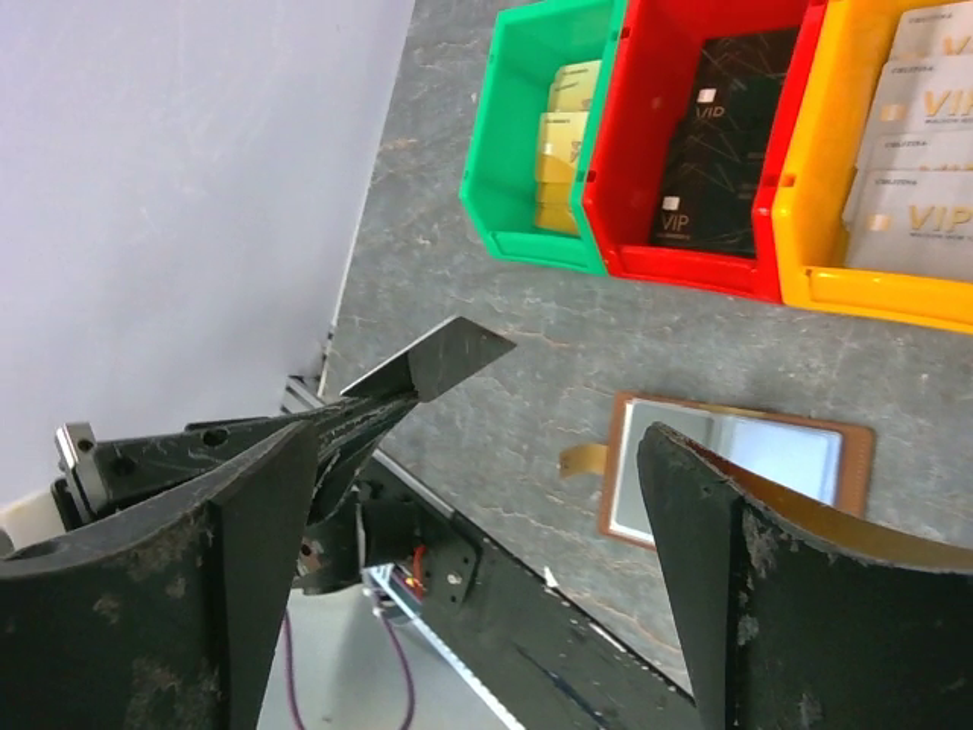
- L/R of the credit card at (914, 227) w.r.t. gripper: right
- required lateral move for the yellow bin at (859, 26): right
- the yellow bin at (859, 26) camera distance: 0.289 metres
- axial distance tip to the credit card at (914, 227): 0.166 metres
